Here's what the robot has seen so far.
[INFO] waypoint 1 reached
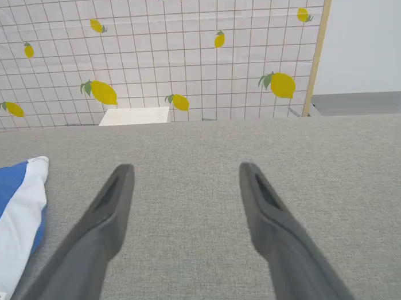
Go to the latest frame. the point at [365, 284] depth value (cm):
22.4
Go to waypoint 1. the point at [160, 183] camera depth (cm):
32.0
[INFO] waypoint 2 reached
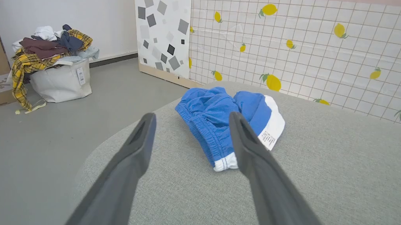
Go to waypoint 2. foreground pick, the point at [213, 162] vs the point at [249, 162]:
point at [249, 162]
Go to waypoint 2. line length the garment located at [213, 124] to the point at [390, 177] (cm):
27.0
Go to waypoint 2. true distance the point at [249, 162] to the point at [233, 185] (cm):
19.6
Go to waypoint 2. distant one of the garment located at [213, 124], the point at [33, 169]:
point at [33, 169]
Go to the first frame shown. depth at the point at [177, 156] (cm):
36.4
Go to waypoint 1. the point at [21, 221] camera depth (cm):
23.3
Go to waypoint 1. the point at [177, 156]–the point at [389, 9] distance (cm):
102.8
